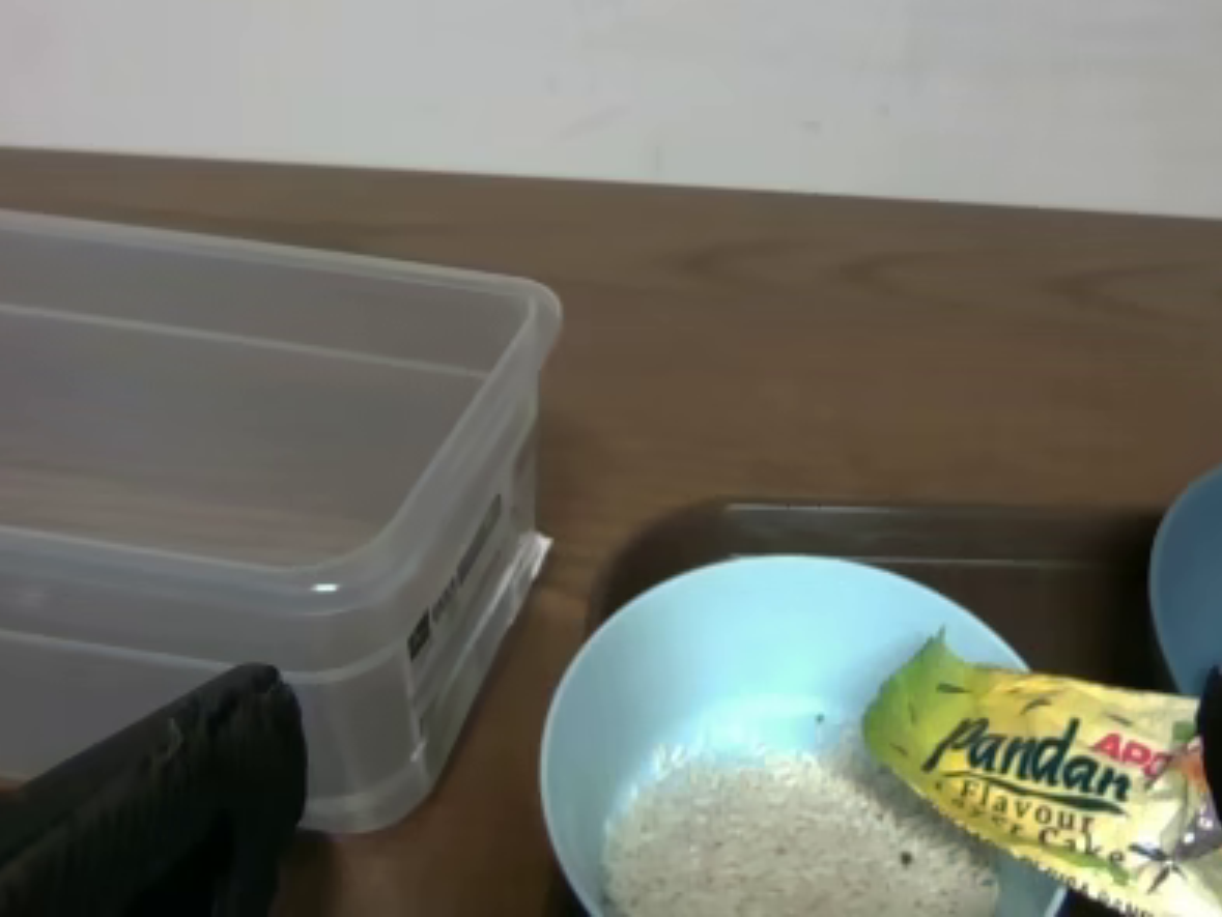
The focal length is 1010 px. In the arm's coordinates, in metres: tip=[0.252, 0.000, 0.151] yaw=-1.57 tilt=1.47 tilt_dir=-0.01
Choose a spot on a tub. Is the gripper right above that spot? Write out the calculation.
Tub: pixel (91, 514)
Where the gripper would land: below the image
Error right in the image ~ -0.214 m
Error up in the image ~ 0.203 m
Image right, in the arm's axes = (cos(yaw), sin(yaw)) = (cos(-1.57), sin(-1.57)) = (0.001, -1.000)
Image up, in the arm's axes = (-sin(yaw), cos(yaw)) = (1.000, 0.001)
Move = error right * image right + error up * image up = -0.214 * (0.001, -1.000) + 0.203 * (1.000, 0.001) = (0.203, 0.214) m
Target = tip + move = (0.252, 0.000) + (0.203, 0.214) = (0.455, 0.214) m
Length of the move = sqrt(0.203**2 + 0.214**2) = 0.295 m
Lined up (within 0.02 m)? 0.295 >= 0.02, so no
